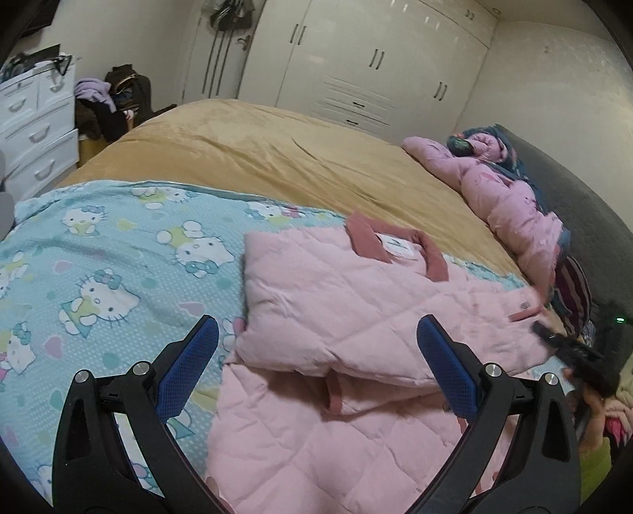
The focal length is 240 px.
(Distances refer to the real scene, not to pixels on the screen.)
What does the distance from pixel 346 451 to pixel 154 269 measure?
32.1cm

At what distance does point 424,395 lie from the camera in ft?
0.809

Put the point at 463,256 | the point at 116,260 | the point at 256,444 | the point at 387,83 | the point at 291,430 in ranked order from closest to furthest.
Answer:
the point at 256,444 → the point at 291,430 → the point at 116,260 → the point at 463,256 → the point at 387,83

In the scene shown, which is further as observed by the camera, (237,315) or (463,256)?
(463,256)

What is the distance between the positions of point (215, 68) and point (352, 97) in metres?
1.704

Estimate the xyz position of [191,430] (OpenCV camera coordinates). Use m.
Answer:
(-0.120, 0.172, 0.163)

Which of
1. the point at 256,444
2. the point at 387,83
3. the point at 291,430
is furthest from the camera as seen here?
the point at 387,83

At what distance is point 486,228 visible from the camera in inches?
36.60

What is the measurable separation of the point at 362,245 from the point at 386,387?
0.235m

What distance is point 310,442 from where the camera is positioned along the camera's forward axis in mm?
177

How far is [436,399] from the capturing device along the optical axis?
0.802 ft

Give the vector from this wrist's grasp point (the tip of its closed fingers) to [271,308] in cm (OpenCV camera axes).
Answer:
(-4.6, 2.5, 11.5)

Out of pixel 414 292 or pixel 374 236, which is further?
pixel 374 236

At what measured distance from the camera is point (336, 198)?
589 mm

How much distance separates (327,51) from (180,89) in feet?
6.239

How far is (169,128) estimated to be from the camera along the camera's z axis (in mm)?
657

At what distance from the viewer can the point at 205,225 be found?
38.0 cm

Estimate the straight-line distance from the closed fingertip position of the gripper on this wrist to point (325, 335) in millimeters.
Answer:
104

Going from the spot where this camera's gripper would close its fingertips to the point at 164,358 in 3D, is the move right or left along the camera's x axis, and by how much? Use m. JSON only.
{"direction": "left", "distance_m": 0.056}

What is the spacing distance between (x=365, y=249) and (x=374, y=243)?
0.025 metres

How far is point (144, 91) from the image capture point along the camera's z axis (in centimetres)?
122.9

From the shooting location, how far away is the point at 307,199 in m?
0.538

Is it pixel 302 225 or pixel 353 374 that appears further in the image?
pixel 302 225

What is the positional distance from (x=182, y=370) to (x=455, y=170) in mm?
1479

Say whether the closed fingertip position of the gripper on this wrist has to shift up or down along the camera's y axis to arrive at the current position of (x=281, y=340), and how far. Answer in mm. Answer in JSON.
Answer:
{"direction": "down", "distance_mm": 50}

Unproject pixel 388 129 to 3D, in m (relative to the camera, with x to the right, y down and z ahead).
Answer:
(0.792, -1.334, 2.353)

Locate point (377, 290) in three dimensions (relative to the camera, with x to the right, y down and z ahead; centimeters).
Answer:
(7.4, 4.7, 28.5)
